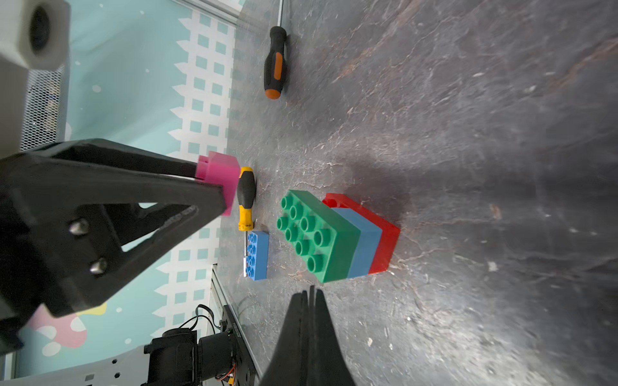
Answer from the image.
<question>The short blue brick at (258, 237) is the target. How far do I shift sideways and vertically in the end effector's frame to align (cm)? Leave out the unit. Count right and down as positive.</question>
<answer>[-6.9, 11.4]</answer>
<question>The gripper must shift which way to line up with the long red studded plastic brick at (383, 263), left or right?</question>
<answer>right</answer>
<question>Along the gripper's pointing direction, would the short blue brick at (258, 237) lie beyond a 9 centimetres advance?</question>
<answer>Yes</answer>
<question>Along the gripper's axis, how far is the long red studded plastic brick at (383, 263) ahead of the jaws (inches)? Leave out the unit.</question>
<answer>1.8</answer>
